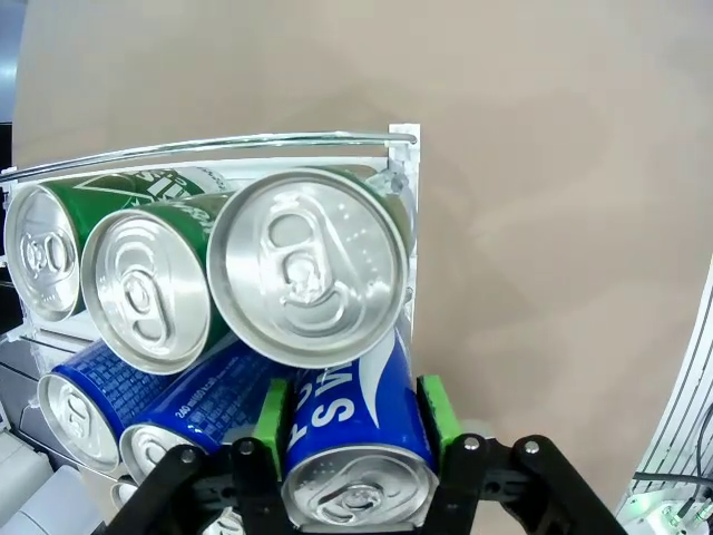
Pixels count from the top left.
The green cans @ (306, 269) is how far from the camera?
Approx. 99 millimeters
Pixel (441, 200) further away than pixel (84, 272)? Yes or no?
Yes
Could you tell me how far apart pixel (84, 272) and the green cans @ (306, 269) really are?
Approx. 77 millimeters
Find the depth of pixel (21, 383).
Approx. 293 millimeters
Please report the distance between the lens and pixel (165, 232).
Approx. 105 millimeters
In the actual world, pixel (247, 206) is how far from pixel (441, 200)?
Approx. 153 millimeters
